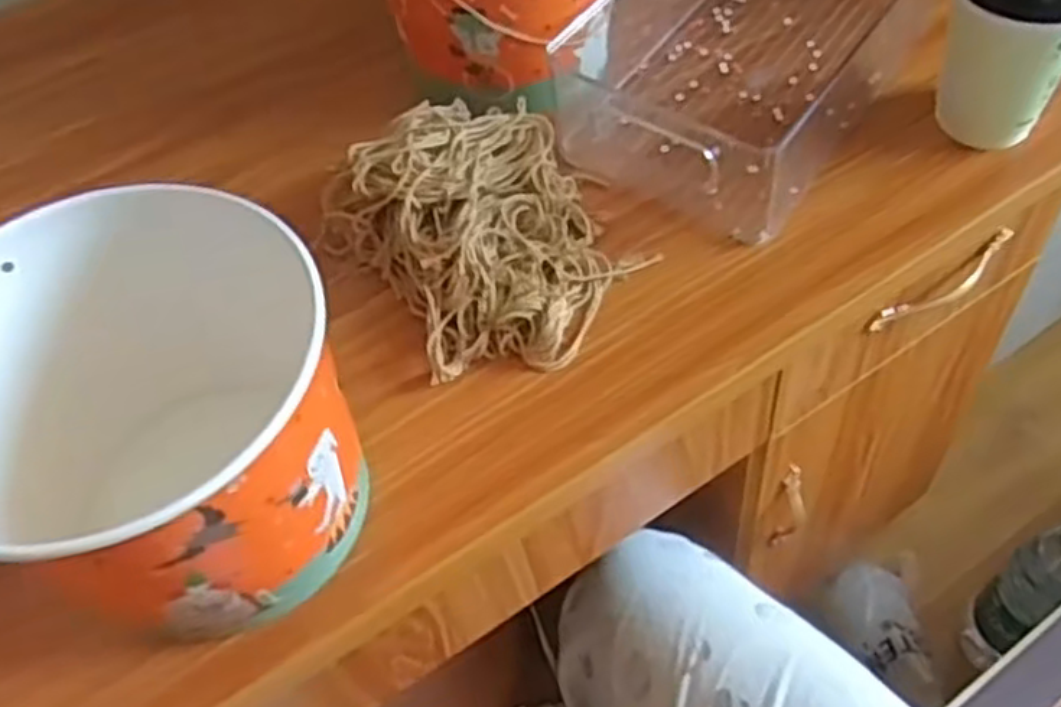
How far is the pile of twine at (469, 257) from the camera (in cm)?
52.5
